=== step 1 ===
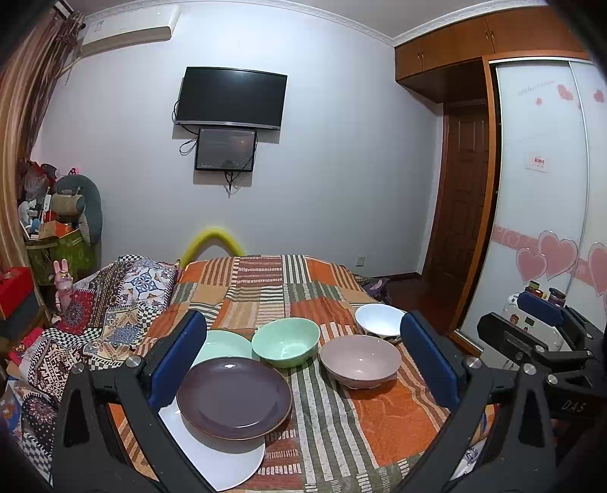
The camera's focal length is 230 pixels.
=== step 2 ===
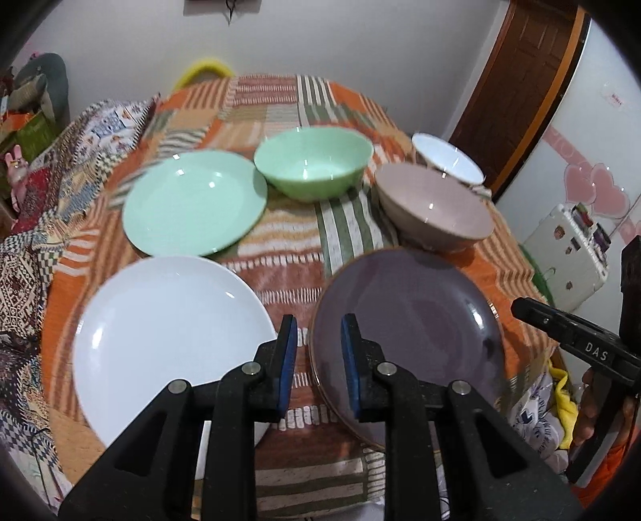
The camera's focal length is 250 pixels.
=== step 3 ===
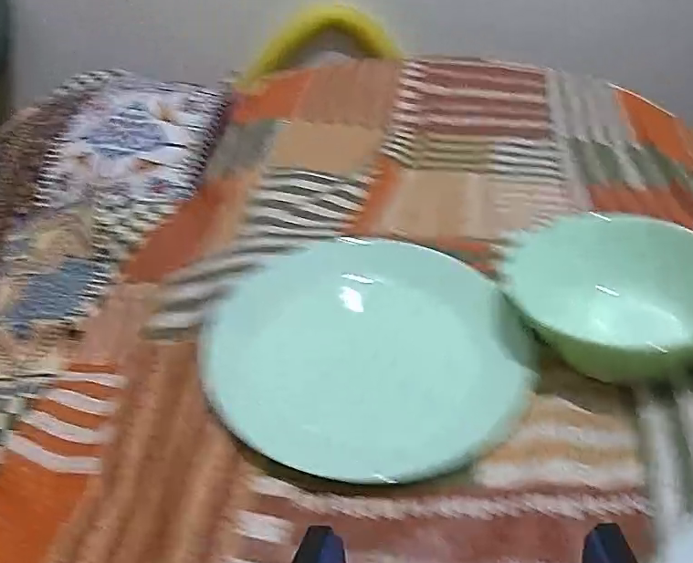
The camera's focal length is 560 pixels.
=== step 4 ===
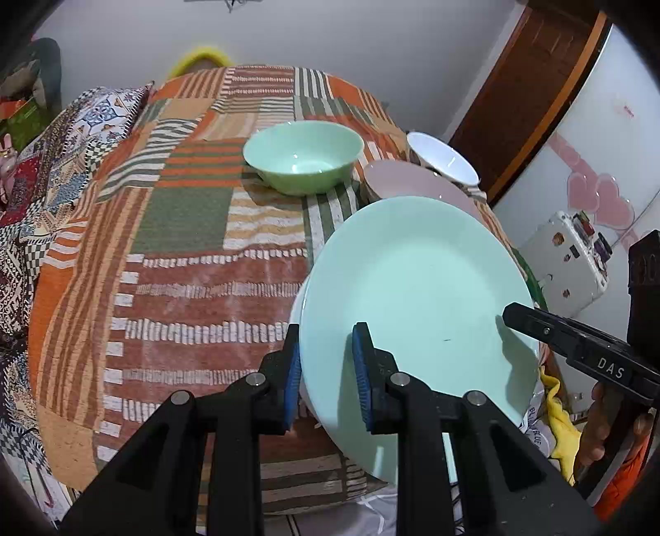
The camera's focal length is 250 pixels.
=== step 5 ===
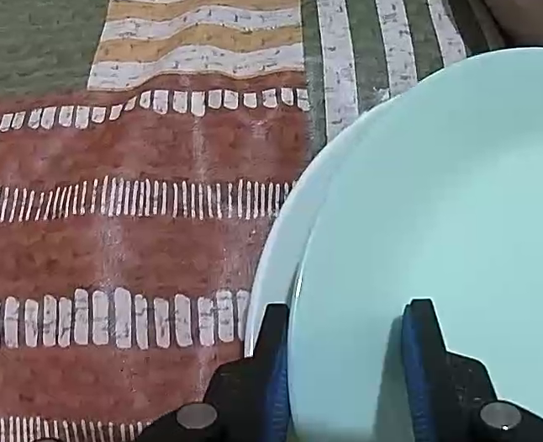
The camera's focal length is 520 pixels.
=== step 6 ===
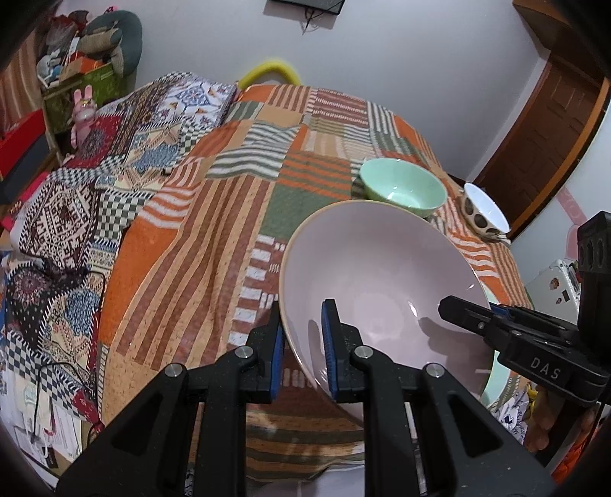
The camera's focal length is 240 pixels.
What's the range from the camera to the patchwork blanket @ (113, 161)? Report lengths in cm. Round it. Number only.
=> 43
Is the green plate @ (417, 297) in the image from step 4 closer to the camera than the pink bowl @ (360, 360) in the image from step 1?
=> Yes
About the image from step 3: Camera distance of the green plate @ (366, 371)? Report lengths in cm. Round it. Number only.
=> 31
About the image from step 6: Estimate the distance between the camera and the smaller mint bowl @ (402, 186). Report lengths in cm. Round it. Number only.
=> 38
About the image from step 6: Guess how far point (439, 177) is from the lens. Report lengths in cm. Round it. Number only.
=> 48
